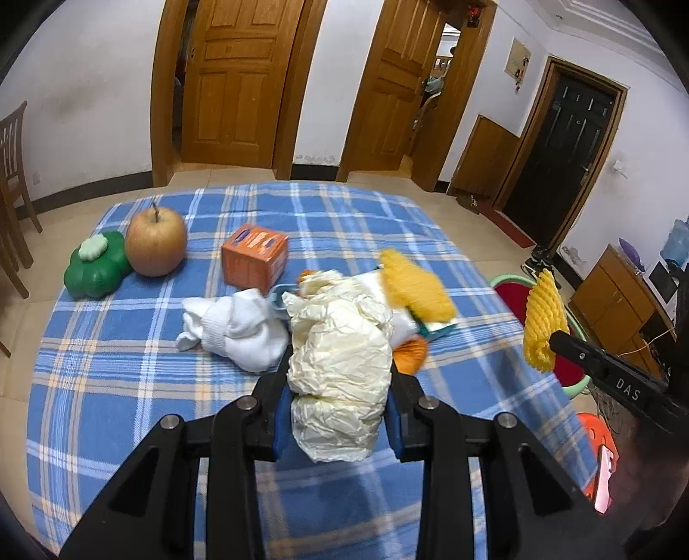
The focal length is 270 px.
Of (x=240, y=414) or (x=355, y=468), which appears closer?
(x=240, y=414)

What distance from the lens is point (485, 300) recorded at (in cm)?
31.4

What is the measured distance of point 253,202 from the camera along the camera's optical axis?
1.157ft

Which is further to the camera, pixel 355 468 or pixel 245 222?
pixel 245 222

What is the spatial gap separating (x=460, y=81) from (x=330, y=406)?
249.5 centimetres

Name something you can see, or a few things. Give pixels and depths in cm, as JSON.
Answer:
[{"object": "apple", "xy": [155, 247], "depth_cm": 19.3}]

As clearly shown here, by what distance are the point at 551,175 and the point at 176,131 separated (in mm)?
3567

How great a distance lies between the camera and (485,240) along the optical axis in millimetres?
1816

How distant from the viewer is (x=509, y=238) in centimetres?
204.0

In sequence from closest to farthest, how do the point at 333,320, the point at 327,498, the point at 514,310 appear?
the point at 333,320 → the point at 327,498 → the point at 514,310

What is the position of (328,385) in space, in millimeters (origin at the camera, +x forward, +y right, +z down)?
(88, -5, 35)

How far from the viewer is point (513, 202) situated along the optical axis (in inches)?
96.21

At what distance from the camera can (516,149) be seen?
209.5 cm

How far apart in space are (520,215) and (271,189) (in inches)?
116.44

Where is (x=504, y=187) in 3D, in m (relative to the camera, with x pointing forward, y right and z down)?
(2.388, 1.809, -1.084)

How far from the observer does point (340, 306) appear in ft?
0.33

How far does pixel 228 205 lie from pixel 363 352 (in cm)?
32.6

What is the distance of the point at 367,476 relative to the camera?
5.60 inches
